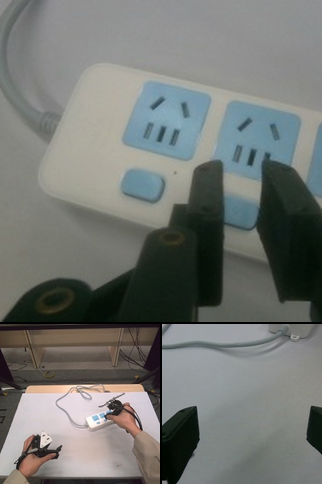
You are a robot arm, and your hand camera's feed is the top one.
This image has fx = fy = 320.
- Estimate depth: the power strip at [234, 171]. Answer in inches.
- About 5 in.
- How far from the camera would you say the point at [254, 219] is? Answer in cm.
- The point at [254, 219] sits about 13 cm away.
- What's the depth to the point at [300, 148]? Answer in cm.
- Estimated at 13 cm.
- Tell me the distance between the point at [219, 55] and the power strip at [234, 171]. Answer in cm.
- Around 9 cm, point to point.
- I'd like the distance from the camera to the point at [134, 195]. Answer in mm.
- 141 mm from the camera.
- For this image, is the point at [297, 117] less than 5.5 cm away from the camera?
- no
